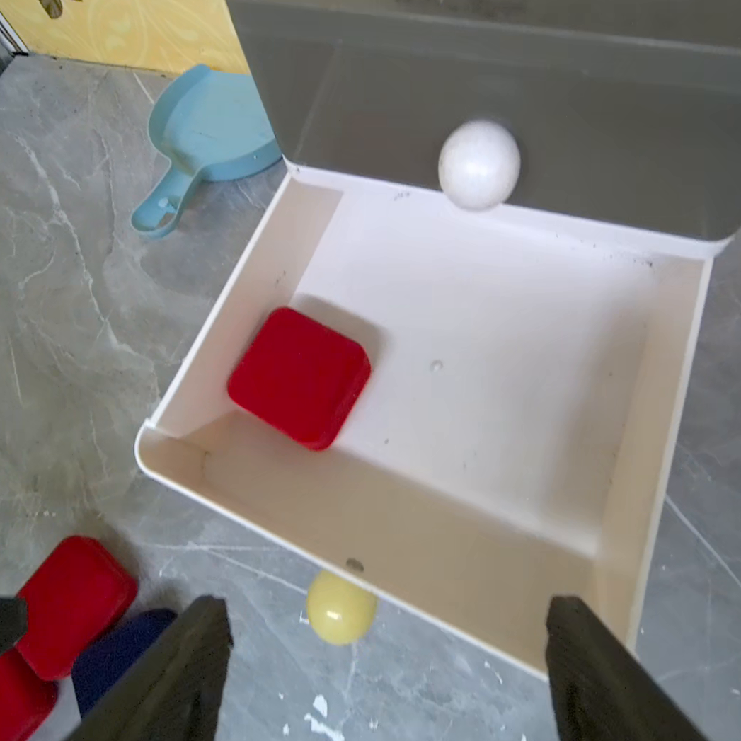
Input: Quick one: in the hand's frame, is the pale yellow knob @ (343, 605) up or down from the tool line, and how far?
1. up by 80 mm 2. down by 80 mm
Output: 2.
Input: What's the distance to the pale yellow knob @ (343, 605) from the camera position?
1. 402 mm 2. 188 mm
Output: 2.
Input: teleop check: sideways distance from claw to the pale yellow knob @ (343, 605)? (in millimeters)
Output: Left by 15 mm.
